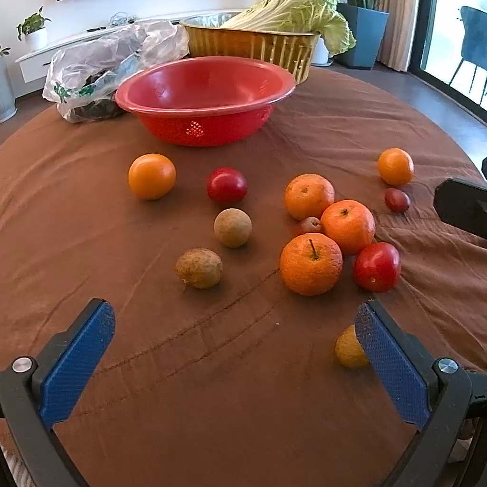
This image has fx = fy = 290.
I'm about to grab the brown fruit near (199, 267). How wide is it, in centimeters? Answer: 2.8
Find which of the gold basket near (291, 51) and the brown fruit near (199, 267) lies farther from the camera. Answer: gold basket
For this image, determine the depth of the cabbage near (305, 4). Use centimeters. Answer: 32.7
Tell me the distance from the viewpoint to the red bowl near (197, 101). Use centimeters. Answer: 36.0
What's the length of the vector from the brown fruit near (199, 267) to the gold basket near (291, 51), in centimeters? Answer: 35.9
